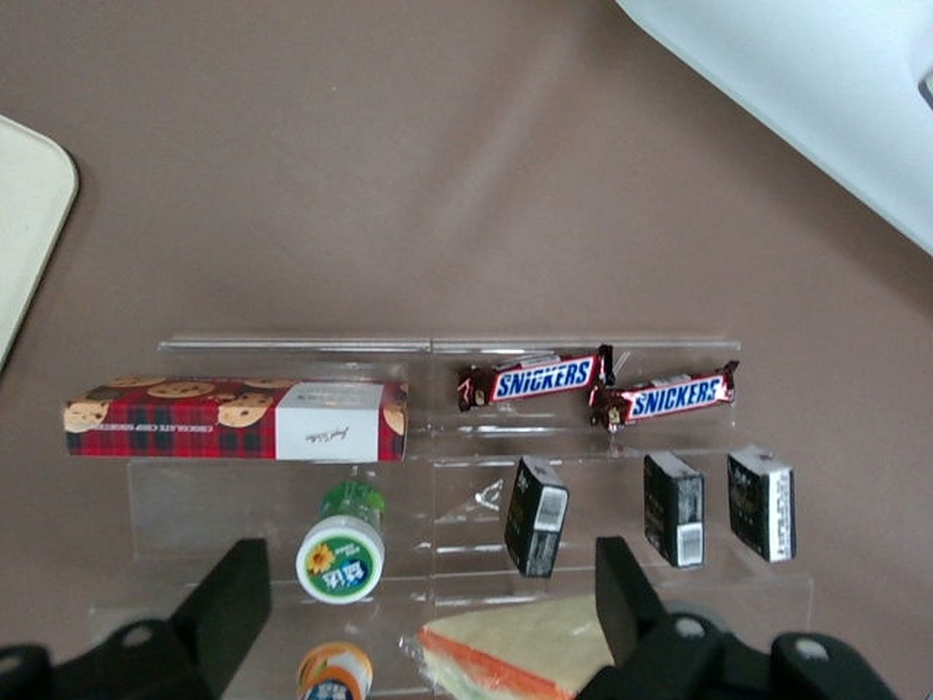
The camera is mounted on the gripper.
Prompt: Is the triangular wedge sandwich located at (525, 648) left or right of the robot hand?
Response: Right.

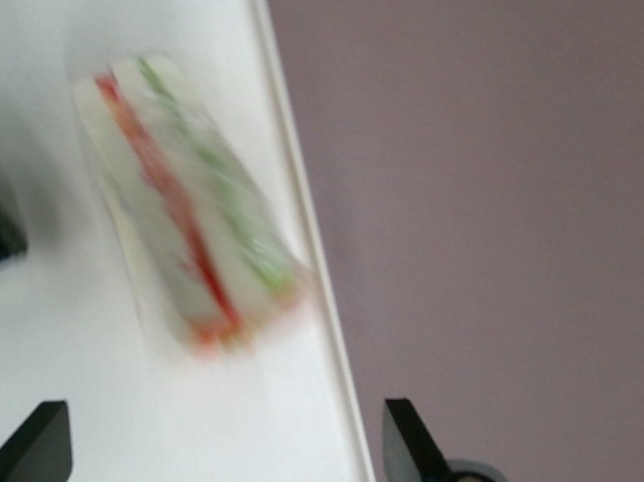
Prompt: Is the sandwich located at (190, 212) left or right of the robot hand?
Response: Left.

